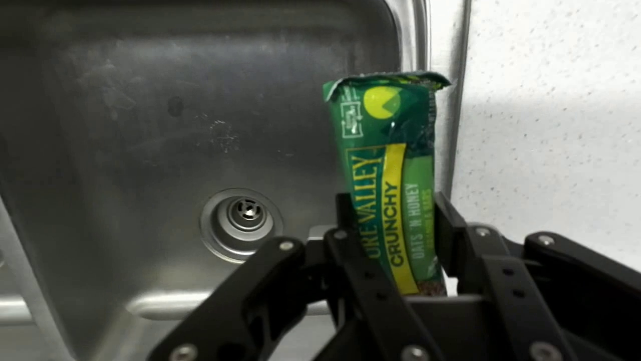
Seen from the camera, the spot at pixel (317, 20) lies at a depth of 38.7cm.
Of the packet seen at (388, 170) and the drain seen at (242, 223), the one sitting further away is the drain.
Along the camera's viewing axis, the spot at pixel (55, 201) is 39.6cm out.
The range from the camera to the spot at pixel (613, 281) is 10.0cm.
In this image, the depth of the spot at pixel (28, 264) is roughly 36.5cm.
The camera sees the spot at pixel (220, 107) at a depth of 42.9cm.
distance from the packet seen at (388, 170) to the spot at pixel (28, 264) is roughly 40.0cm
